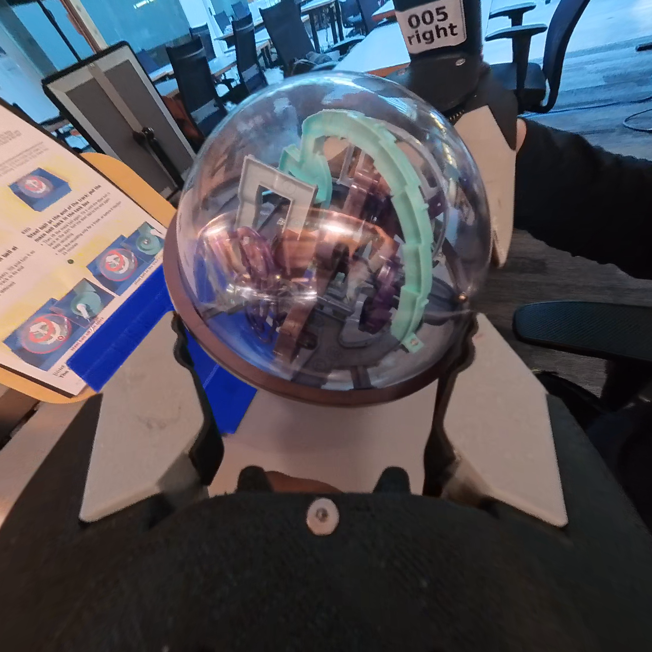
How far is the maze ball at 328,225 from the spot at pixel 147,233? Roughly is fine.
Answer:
48 cm.
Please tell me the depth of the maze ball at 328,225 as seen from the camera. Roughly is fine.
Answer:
10 cm.
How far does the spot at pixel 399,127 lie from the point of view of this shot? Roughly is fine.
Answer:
10 cm.
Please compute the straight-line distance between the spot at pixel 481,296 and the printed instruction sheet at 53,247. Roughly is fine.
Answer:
141 cm.
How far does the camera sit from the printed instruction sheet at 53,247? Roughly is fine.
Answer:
37 cm.
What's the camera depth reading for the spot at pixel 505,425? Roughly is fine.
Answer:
7 cm.
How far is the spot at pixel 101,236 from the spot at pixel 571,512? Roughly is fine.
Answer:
55 cm.
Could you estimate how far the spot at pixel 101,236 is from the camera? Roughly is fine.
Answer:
41 cm.
